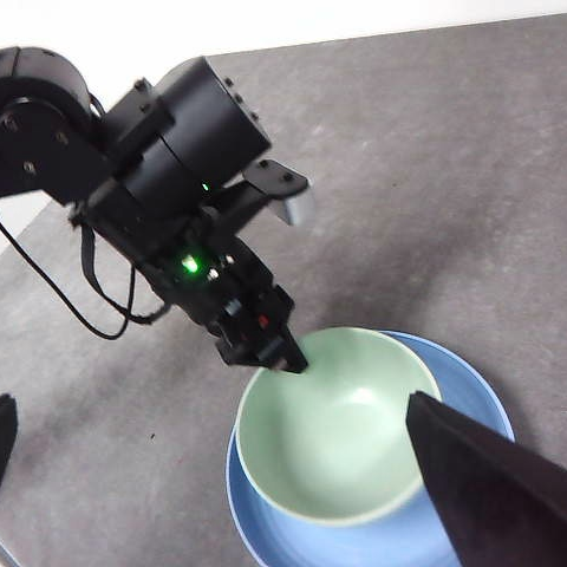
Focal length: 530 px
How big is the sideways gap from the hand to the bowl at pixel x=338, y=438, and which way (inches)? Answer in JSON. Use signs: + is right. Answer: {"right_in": 3.6}
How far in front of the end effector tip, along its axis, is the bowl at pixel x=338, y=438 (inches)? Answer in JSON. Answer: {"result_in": 8.6}
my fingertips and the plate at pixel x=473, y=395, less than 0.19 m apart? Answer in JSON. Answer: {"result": false}
